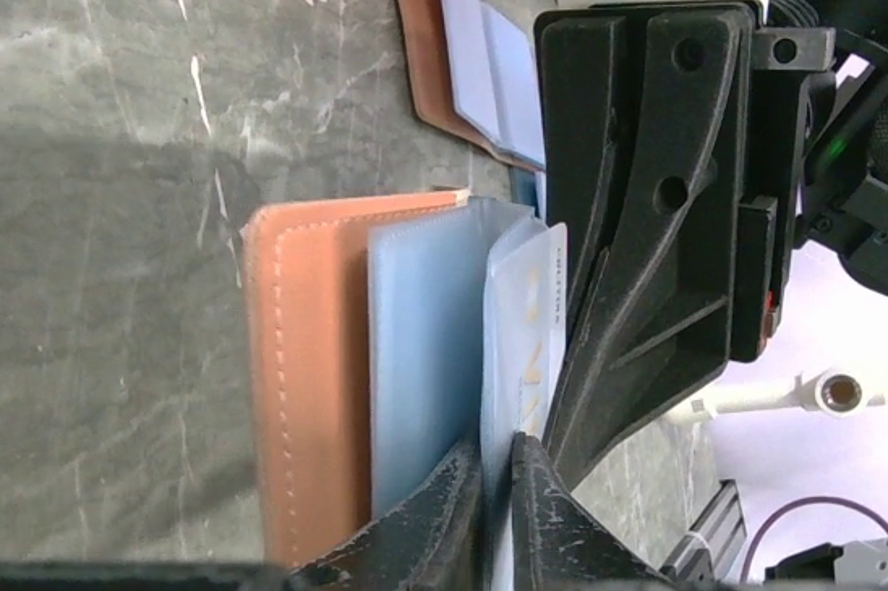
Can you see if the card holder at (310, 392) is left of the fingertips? yep
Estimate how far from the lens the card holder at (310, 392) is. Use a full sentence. The camera's distance to the card holder at (310, 392) comes out to 10.6 centimetres.
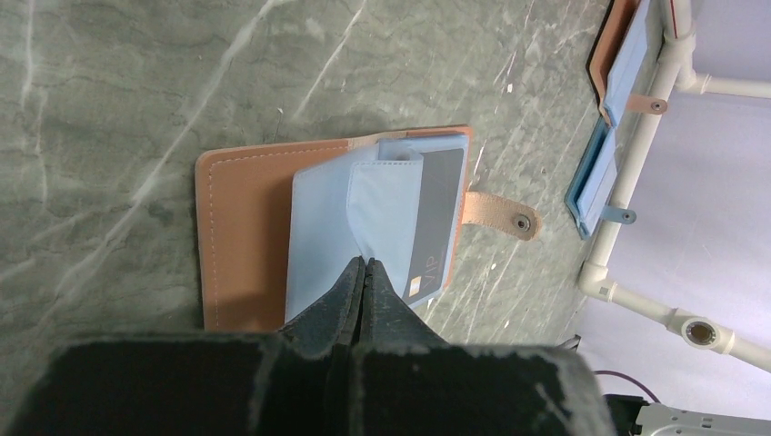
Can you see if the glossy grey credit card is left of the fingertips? nope
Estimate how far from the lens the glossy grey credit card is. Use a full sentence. The camera's distance to the glossy grey credit card comes out to 21.1 centimetres.
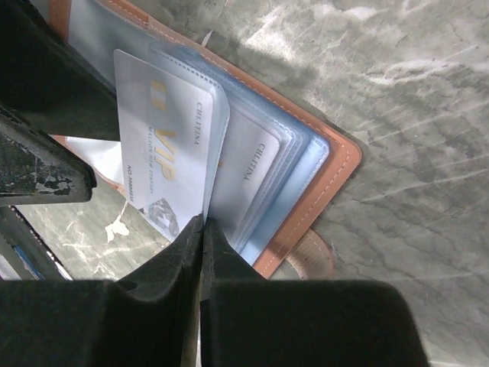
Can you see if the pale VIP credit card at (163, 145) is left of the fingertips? yep
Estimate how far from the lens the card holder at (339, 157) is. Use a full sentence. The camera's distance to the card holder at (339, 157) comes out to 11.6 centimetres.
